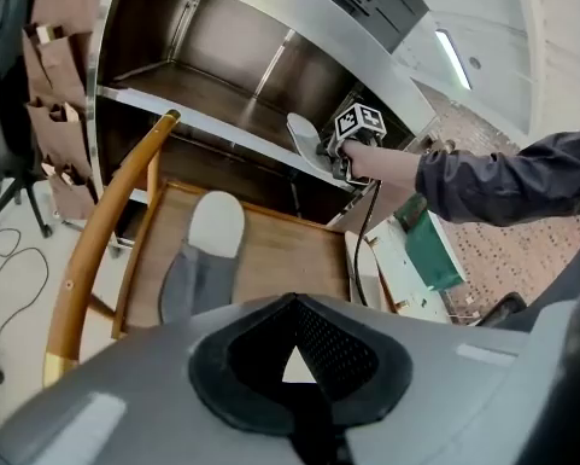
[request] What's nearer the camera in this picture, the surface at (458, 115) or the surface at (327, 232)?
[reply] The surface at (327, 232), I think.
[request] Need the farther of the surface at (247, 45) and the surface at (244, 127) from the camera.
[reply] The surface at (247, 45) sits farther back.
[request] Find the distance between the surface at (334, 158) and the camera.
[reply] I'd say 411 millimeters.
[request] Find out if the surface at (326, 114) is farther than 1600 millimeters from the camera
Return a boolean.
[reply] False
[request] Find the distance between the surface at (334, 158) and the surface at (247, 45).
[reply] 545 millimeters or so.
